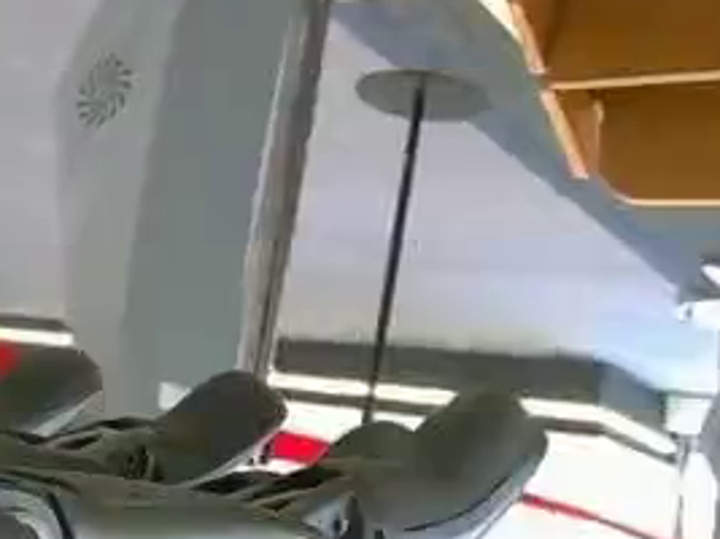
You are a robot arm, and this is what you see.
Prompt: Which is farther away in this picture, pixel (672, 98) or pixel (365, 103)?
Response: pixel (365, 103)

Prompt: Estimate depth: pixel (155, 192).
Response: 1.30 meters

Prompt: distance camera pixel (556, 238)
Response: 3.62 meters

